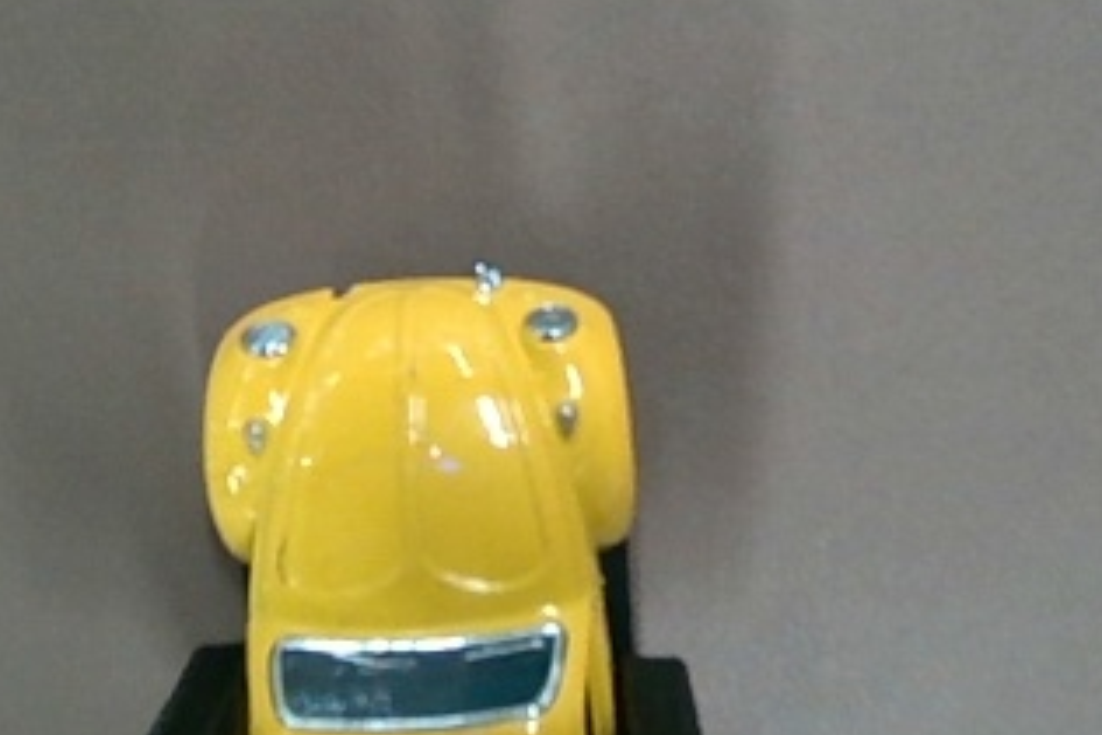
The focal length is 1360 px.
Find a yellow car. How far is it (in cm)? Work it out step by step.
Position in the image: (414, 442)
Opposite edges: (251, 672), (615, 669)
Span in the image = √((615 - 251)² + (672 - 669)²) = 364 px
True span ≈ 3.6 cm
Distance = focal length · true span / span in the image = 1360 · 3.6 / 364 = 13.5 cm
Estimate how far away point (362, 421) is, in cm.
13.3
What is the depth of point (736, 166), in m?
0.163
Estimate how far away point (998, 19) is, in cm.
16.2
